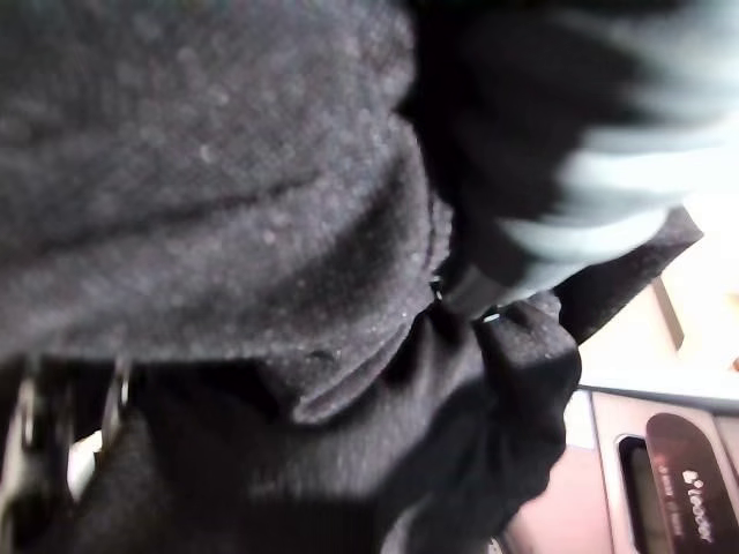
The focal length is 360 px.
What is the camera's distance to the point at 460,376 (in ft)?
0.303

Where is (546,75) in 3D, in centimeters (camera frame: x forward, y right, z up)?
(4.9, 2.3, 3.0)

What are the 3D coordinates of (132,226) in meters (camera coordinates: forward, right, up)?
(0.052, -0.035, 0.010)

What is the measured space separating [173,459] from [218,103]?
2.66 inches

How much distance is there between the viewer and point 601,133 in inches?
2.06

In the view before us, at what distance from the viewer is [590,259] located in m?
0.070

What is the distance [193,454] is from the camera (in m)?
0.073

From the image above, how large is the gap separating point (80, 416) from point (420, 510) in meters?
0.083

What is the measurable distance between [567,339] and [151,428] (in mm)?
108

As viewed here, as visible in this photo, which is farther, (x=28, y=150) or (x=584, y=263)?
(x=584, y=263)

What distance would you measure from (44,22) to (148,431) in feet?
0.231

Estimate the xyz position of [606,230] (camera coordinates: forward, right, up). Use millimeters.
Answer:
(67, 42, 13)

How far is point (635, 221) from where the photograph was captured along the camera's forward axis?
6.7cm

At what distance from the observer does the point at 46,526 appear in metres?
0.073

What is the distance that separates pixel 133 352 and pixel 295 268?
0.096 feet

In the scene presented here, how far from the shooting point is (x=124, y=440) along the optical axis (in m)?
0.075

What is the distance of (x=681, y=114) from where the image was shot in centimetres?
4.8

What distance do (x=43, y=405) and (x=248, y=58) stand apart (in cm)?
8.2

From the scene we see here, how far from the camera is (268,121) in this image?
58 mm

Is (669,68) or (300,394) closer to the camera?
(669,68)
